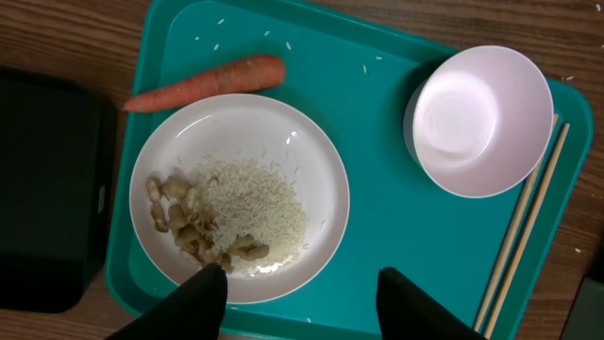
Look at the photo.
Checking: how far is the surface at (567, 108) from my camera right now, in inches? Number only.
11.4
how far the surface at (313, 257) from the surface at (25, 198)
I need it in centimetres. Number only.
25.6
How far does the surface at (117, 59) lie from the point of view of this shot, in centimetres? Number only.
25.2
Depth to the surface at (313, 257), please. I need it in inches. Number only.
11.2
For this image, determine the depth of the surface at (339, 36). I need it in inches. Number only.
10.3
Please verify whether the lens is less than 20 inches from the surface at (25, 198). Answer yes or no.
yes
